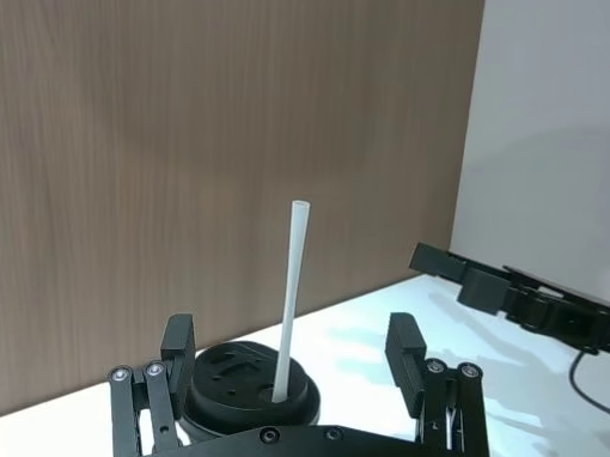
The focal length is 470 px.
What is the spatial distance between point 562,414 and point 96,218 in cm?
49.9

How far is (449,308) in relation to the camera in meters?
0.724

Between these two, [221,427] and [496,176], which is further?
[496,176]

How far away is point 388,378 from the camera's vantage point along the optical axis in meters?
0.497

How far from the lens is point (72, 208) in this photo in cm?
37.8

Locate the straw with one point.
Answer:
[292, 290]

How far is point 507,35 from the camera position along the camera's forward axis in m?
0.704

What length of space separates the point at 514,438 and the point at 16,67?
1.703 ft

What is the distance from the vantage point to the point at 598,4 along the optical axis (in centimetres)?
61.4

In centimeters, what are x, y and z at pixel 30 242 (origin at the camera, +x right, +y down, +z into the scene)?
(-22.0, 1.1, 36.1)

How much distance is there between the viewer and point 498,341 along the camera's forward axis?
2.106 feet

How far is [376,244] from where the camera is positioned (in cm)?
71.7

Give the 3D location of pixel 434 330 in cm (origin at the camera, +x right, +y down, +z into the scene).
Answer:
(17.2, 13.6, 63.7)

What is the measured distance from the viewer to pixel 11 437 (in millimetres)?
360

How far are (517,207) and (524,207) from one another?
0.038 ft

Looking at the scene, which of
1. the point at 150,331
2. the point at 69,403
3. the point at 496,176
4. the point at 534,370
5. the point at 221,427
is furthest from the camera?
the point at 496,176

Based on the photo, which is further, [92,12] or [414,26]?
[414,26]

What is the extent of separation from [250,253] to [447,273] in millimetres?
274
